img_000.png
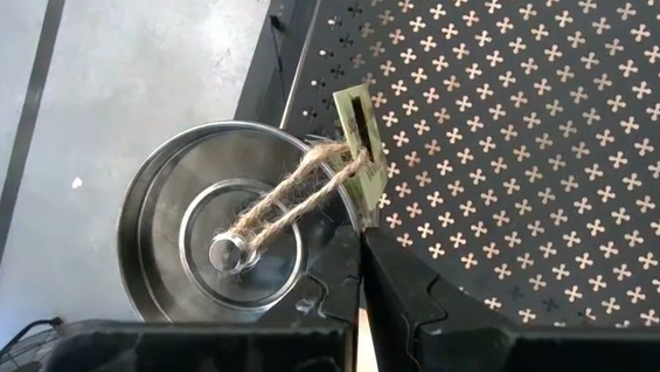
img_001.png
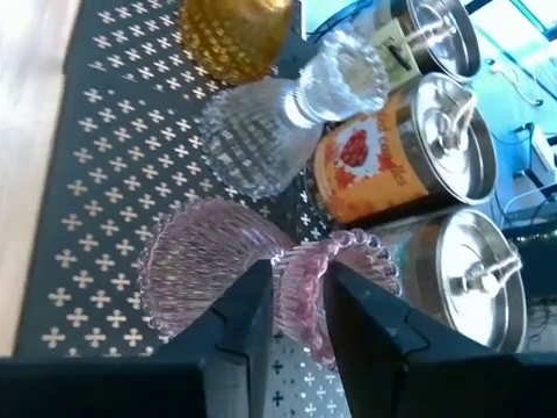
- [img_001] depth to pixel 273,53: 0.221 metres.
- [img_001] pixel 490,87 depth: 2.898 metres.
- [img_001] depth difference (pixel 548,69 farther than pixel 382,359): 3.723 metres.
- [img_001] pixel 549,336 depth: 2.194 metres.
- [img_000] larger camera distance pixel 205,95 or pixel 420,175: Pixel 205,95.
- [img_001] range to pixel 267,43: 0.212 metres.
